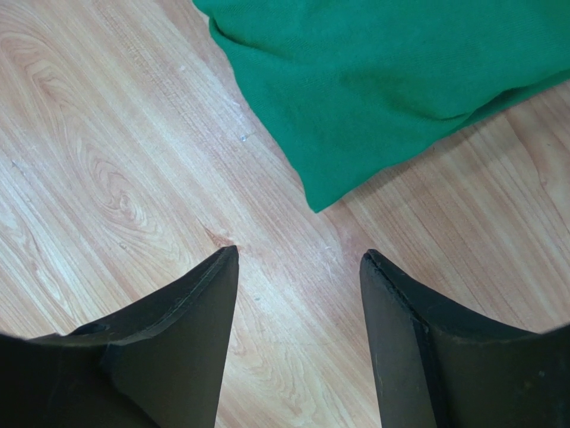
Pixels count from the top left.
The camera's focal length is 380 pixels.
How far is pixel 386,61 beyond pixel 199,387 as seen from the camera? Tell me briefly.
Depth difference is 2.7 cm.
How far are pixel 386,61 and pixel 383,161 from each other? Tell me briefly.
Close to 3.6 cm.
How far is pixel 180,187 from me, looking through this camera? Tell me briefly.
Its depth is about 21.7 cm.
